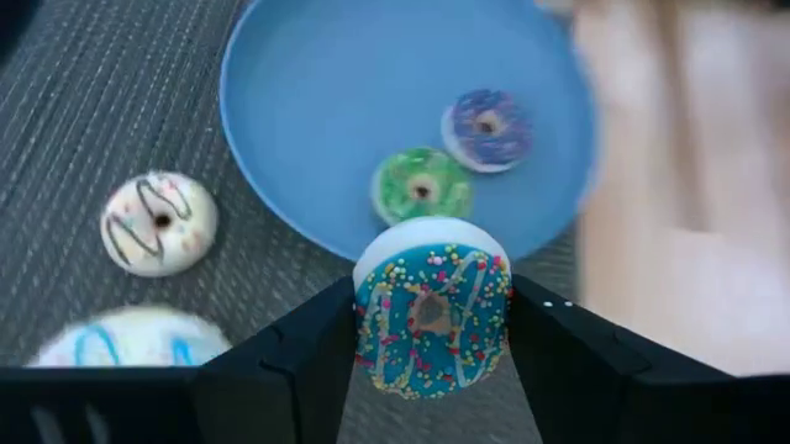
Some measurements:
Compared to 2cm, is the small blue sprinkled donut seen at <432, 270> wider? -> yes
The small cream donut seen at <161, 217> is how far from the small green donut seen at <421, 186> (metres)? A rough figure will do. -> 0.12
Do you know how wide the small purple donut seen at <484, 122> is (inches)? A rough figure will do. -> 2
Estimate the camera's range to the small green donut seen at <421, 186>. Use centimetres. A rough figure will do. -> 19
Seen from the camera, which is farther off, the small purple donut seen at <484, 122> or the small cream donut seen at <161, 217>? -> small purple donut
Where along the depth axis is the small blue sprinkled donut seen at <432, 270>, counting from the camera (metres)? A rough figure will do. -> 0.09
